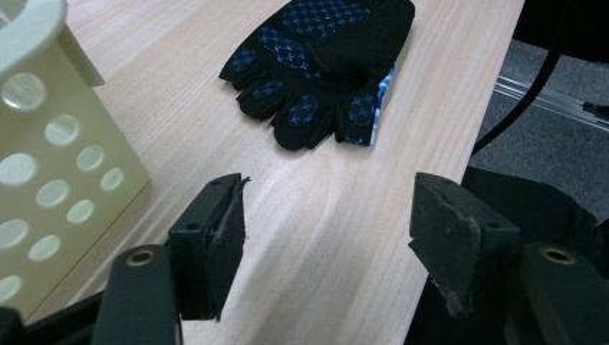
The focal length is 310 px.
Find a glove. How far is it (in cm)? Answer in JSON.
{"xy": [309, 68], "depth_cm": 17.1}
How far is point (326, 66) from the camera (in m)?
0.161
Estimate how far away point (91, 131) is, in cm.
9.6
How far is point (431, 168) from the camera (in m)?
0.151
